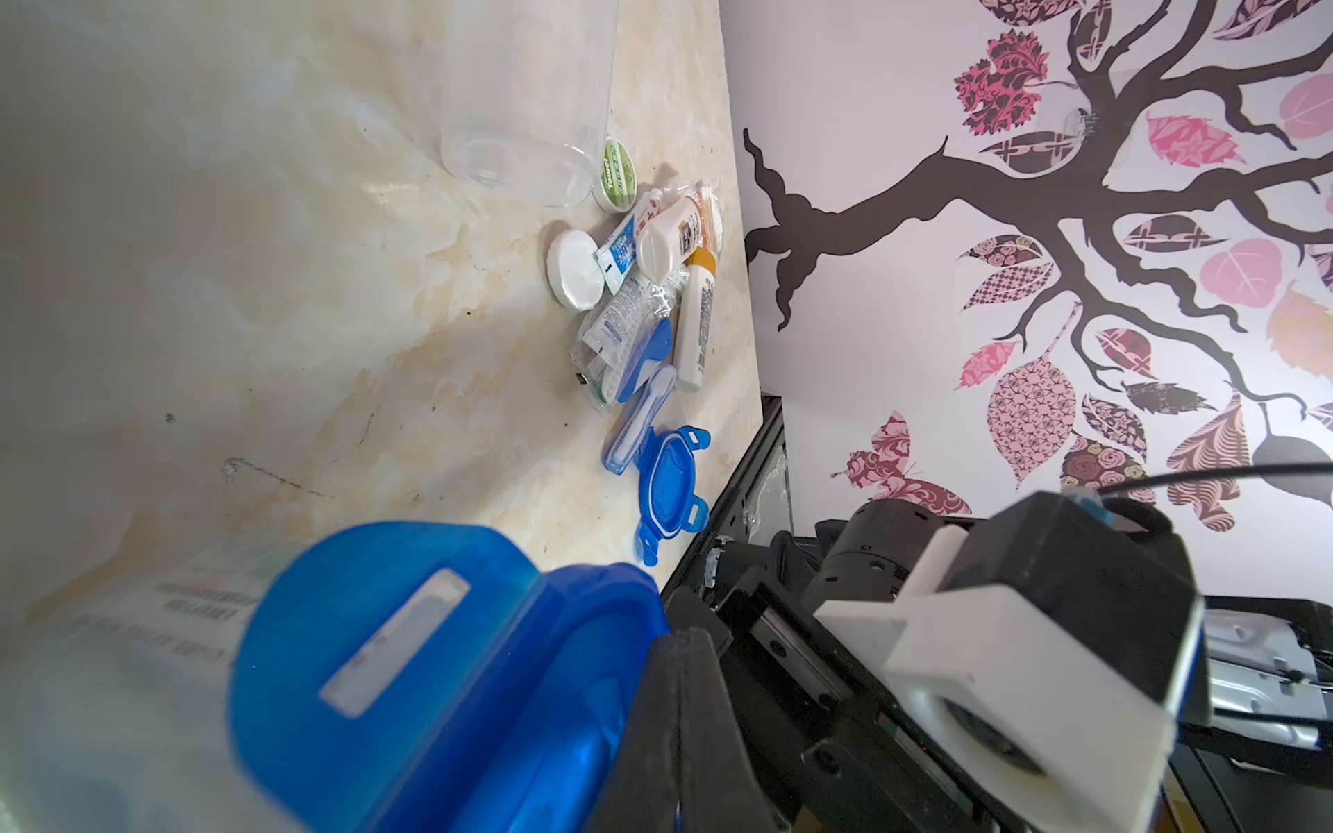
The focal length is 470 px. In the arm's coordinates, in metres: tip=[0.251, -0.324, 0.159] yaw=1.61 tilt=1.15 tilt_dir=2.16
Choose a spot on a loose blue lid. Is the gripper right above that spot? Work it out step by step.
Loose blue lid: pixel (670, 491)
Spot straight below the gripper: (302, 560)
Gap right in the picture ≈ 0.282 m
Gap up in the picture ≈ -0.016 m (measured parallel to the ground, though from here the point appears above the landing spot)
Picture right, in the arm's axes = (cos(yaw), sin(yaw)) = (cos(1.61), sin(1.61)) = (-0.039, 0.999)
Picture up, in the arm's axes = (-sin(yaw), cos(yaw)) = (-0.999, -0.039)
Move = gap right * picture right + gap up * picture up = 0.282 * (-0.039, 0.999) + (-0.016) * (-0.999, -0.039) = (0.005, 0.282) m
New position = tip + move = (0.251, -0.324) + (0.005, 0.282) = (0.256, -0.042) m
Distance to move = sqrt(0.005^2 + 0.282^2) = 0.282 m
Lined up (within 0.02 m)? 0.282 >= 0.02, so no
